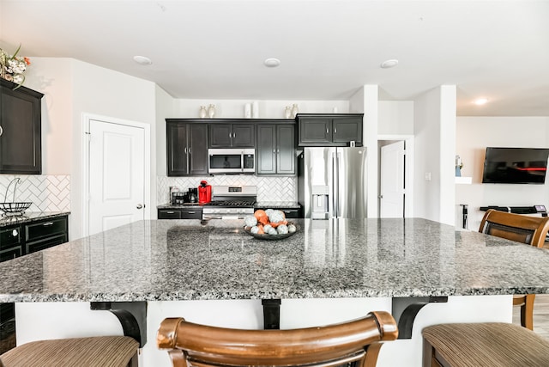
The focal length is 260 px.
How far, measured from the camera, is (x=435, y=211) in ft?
12.9

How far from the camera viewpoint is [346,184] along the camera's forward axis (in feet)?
11.9

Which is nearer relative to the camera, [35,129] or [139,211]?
[35,129]

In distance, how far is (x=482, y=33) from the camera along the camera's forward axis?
2441 mm

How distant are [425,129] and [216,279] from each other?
4484mm

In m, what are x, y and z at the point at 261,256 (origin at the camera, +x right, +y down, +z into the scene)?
(-0.06, 0.31, 1.09)

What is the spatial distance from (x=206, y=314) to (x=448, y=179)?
403cm

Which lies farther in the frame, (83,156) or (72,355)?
(83,156)

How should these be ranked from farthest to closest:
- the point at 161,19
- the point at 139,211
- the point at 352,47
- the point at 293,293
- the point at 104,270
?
the point at 139,211 → the point at 352,47 → the point at 161,19 → the point at 104,270 → the point at 293,293

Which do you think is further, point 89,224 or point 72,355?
point 89,224

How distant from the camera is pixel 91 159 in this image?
3104 mm

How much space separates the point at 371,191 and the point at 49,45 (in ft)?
13.8

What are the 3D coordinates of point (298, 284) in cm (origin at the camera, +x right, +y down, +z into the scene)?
(8, 31, 79)

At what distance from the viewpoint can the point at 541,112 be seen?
16.5 ft

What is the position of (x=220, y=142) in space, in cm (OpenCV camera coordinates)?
(-88, -68, 419)

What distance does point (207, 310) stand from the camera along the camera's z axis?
1068 mm

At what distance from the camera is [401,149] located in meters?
4.50

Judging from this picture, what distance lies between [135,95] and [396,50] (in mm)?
3303

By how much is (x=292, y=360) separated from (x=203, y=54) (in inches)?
122

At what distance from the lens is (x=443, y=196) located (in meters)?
3.81

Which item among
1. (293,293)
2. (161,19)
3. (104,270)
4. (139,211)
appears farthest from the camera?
(139,211)

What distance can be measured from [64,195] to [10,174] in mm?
496

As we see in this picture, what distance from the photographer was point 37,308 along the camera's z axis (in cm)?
102
